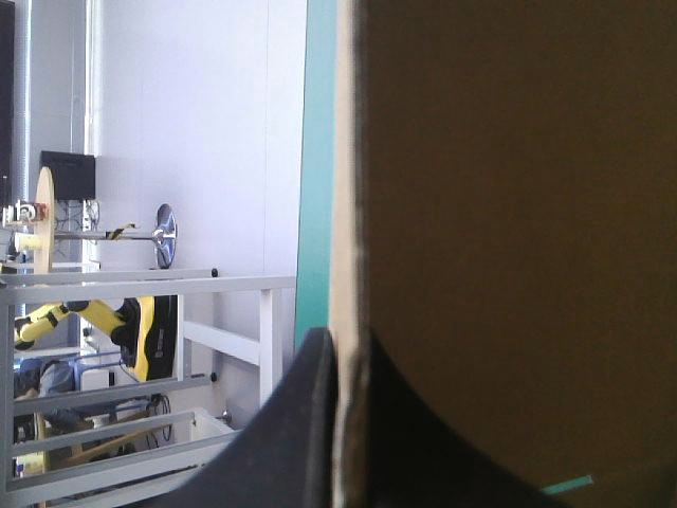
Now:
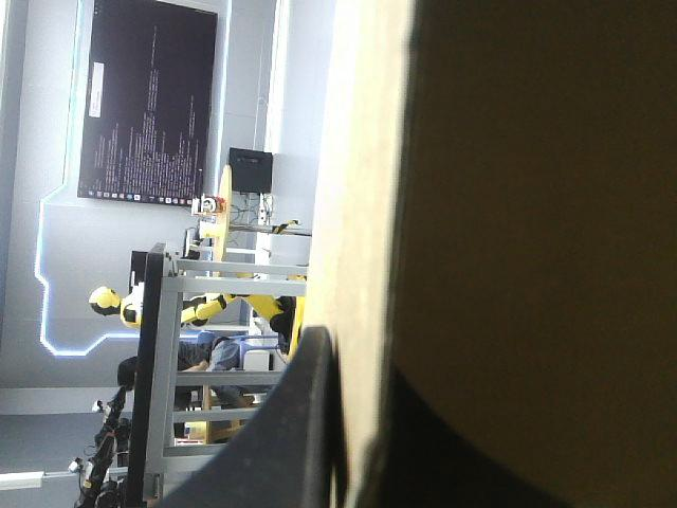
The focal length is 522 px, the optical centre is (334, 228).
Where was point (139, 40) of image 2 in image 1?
out of view
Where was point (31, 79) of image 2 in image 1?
out of view
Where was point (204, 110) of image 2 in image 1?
[5, 109]
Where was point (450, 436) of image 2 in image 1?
on the gripper
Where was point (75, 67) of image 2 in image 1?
out of view
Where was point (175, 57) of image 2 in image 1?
out of view
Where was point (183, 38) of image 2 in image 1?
out of view
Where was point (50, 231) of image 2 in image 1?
out of view
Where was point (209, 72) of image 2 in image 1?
[9, 66]
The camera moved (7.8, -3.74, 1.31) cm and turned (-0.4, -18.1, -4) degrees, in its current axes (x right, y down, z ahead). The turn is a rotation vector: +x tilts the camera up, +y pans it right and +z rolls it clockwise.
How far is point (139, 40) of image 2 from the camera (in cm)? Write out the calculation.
Match in image 1: out of view, so can't triangulate
Depth by eye ≈ 468.3 cm
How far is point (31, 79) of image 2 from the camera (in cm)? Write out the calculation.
Match in image 1: out of view, so can't triangulate
Depth by eye ≈ 457.5 cm
